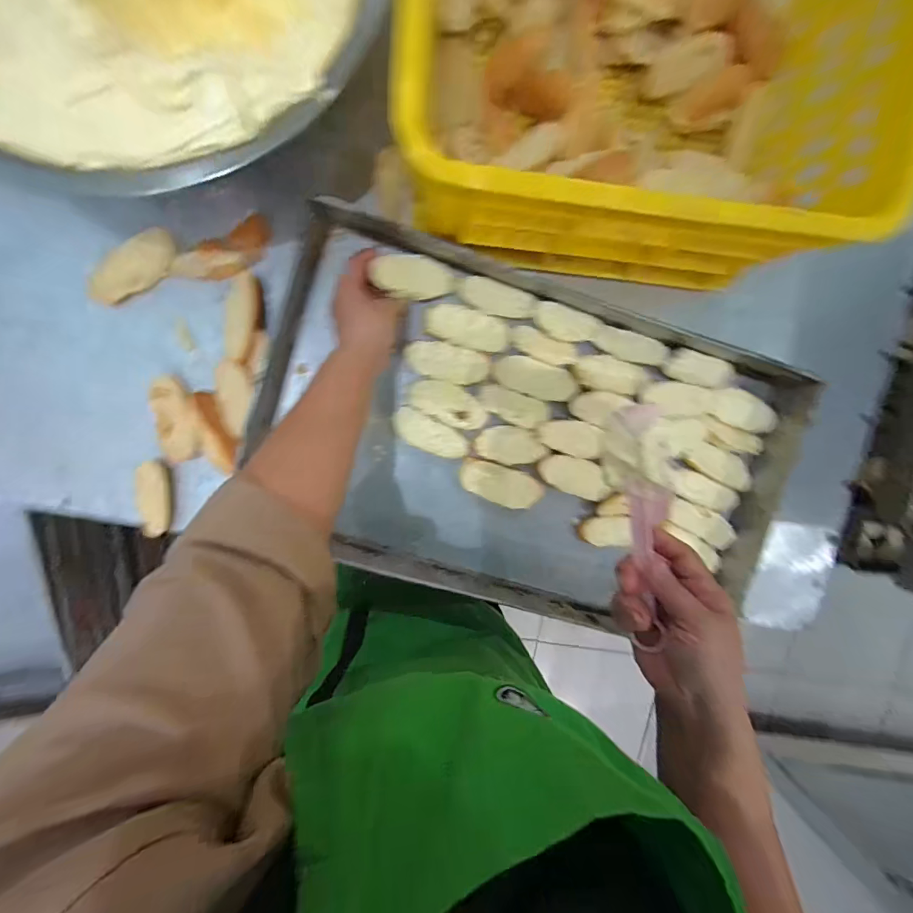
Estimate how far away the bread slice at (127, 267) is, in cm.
45.7
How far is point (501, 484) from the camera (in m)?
0.516
